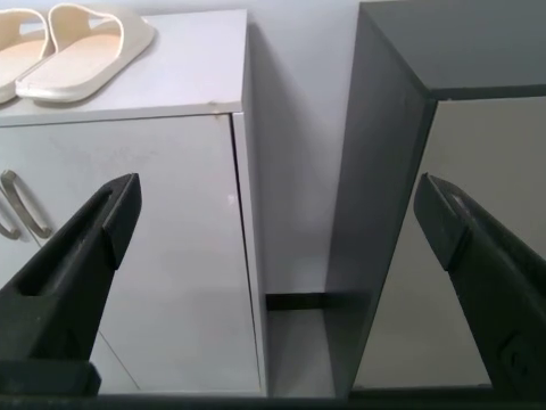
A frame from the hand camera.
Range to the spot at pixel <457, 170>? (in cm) 37.6
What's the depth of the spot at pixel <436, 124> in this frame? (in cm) 34.3
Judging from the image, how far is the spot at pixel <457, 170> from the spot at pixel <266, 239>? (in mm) 488
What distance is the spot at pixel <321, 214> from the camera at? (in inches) 30.0
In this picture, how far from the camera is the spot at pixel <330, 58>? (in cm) 55.7
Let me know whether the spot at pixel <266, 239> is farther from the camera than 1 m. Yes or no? no
